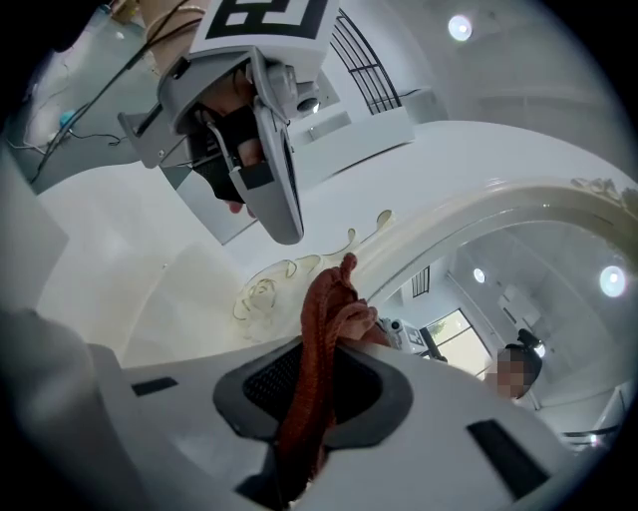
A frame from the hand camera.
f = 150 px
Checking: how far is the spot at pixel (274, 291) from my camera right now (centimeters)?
21.1cm.

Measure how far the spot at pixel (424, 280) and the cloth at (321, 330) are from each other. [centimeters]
634.9cm.

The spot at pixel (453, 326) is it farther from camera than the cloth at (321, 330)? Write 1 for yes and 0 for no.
1

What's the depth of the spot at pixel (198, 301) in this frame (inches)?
8.5in.

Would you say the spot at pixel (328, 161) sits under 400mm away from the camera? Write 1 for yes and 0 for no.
0

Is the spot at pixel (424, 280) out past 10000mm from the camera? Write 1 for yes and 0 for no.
0

